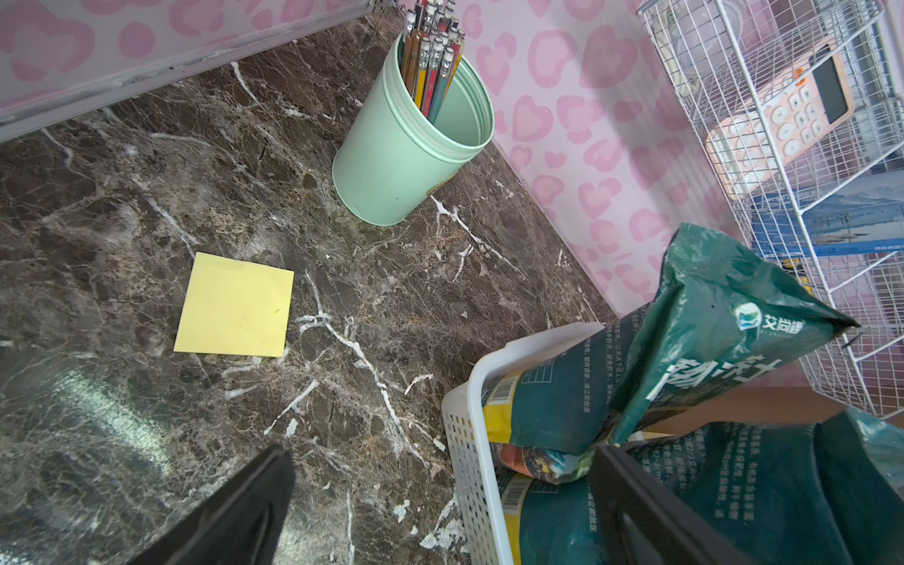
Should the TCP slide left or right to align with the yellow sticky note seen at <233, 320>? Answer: Left
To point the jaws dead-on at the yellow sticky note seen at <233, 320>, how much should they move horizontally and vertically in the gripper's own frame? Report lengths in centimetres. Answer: Left: 17.8 centimetres; down: 6.2 centimetres
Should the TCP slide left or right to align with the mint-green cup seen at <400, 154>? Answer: Left
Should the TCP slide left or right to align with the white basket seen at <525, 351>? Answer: Right
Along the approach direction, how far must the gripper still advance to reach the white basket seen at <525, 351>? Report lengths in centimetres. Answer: 19.2 centimetres
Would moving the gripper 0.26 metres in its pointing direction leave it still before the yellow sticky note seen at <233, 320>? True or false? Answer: False
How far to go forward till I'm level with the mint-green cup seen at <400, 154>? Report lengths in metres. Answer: 0.235 metres
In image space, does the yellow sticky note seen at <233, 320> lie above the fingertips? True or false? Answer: True
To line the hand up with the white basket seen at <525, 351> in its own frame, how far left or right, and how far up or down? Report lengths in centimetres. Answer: Right: 8.5 centimetres; down: 11.4 centimetres
